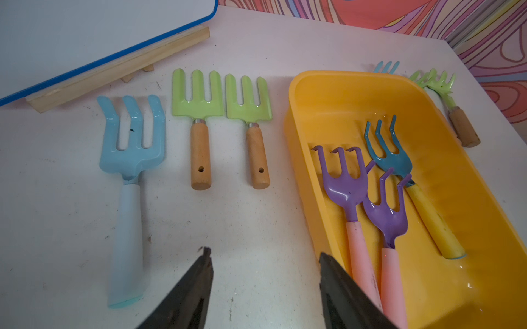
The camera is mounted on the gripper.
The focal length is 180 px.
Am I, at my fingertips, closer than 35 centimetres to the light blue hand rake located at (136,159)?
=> yes
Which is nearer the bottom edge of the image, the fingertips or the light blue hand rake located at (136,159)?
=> the fingertips
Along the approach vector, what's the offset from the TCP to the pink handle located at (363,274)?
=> 6.7 centimetres
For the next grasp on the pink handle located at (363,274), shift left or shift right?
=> right
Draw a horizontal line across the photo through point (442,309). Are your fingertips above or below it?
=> above
